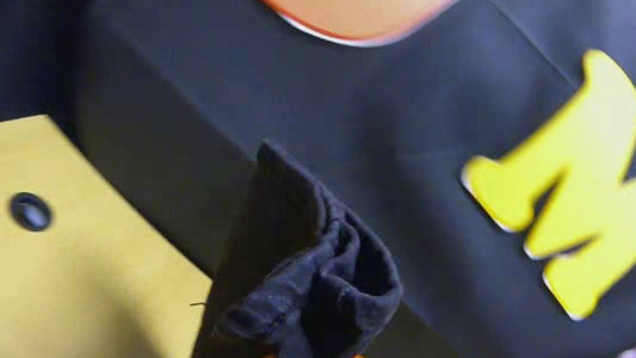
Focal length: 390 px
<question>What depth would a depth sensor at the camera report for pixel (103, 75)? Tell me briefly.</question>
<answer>Looking through the camera, pixel (103, 75) is about 420 mm away.</answer>
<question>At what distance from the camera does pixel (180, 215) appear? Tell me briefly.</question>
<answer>Looking through the camera, pixel (180, 215) is about 472 mm away.</answer>
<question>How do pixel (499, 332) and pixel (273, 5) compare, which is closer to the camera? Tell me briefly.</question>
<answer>Pixel (499, 332) and pixel (273, 5) differ in depth, and the closer of them is pixel (273, 5).</answer>
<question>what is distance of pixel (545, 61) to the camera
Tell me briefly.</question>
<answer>Along the camera's viewing axis, pixel (545, 61) is 394 mm out.</answer>
